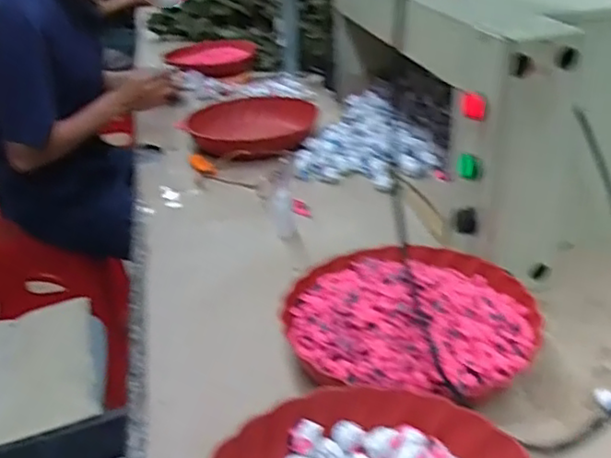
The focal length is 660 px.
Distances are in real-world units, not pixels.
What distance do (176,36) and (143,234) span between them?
57.24 inches

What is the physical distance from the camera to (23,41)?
1.240 m

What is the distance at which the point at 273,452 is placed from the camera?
52.1 centimetres

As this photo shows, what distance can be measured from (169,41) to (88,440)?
173.3cm

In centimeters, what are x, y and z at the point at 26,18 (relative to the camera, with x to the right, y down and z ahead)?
(-51.0, -38.4, 119.9)

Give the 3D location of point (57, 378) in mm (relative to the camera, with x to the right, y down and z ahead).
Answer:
(-381, 229, 1007)

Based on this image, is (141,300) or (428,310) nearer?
(428,310)

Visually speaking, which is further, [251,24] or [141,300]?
[251,24]

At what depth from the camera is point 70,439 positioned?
0.826 metres

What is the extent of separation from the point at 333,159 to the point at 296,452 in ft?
2.115

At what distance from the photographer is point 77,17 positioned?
1.342 m

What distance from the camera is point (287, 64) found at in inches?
65.30

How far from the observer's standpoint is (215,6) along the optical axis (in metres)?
2.060

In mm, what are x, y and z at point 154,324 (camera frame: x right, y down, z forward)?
(-169, 107, 735)

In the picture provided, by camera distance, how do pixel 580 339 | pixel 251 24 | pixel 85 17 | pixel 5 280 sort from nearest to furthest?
pixel 580 339 < pixel 85 17 < pixel 5 280 < pixel 251 24

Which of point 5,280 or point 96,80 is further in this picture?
point 5,280

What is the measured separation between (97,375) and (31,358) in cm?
11.0

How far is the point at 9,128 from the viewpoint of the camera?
4.512 ft

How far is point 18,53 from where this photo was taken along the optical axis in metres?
1.270

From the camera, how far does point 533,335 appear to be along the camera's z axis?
2.036 feet

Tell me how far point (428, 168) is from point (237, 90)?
672 millimetres

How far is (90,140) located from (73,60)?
8.47 inches

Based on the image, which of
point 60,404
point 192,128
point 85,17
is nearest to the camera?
point 60,404
